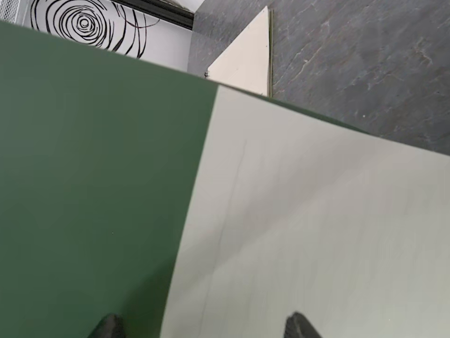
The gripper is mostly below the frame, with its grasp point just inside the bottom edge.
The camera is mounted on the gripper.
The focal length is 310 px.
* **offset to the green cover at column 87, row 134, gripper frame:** 36 mm to the left / 50 mm up / 23 mm forward.
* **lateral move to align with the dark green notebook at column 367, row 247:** 63 mm to the right.
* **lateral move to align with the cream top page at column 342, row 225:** 51 mm to the right.
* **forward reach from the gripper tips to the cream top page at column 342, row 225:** 31 mm.
